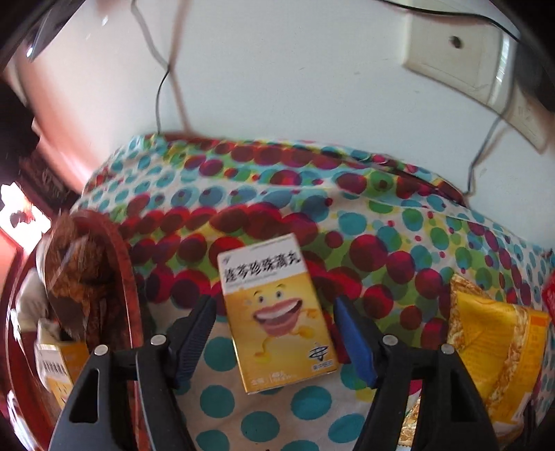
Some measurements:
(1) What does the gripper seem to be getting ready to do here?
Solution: Pick up a small carton
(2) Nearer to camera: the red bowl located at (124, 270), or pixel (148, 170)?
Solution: The red bowl located at (124, 270)
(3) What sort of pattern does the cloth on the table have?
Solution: It is covered in colourful dots in shades like red, green and teal.
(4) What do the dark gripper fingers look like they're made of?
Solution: They look like they're made of black plastic or rubber.
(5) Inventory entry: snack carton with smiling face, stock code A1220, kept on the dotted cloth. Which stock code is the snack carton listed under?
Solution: The snack carton is listed under stock code A1220.
